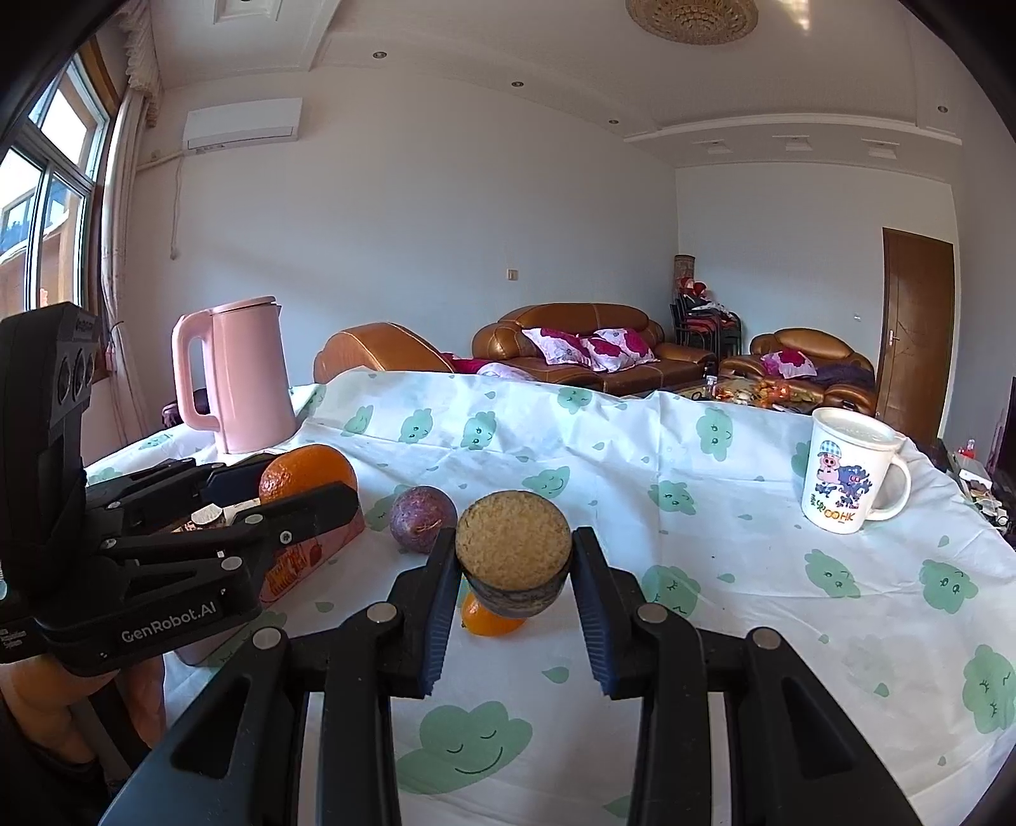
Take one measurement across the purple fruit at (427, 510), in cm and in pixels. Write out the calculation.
Real size ≈ 4.9 cm
Opposite edges: (397, 541), (444, 493)
Apparent size = √((444 - 397)² + (541 - 493)²) = 67 px
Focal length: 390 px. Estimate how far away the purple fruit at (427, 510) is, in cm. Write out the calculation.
Distance from the camera = focal length · real size / apparent size = 390 · 4.9 / 67 = 28.5 cm
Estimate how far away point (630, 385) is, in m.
2.625
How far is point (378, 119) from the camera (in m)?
1.940
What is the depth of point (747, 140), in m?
2.524
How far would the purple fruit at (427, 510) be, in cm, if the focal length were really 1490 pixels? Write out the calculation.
Distance from the camera = focal length · real size / apparent size = 1490 · 4.9 / 67 = 109.0 cm
